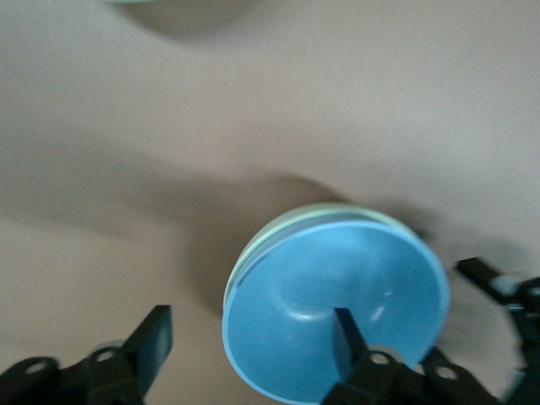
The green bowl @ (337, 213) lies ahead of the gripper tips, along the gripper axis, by 3 centimetres.
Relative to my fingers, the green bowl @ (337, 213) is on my right.
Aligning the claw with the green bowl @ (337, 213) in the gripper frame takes 5 centimetres right and 6 centimetres up.
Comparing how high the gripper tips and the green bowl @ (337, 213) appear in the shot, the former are lower.
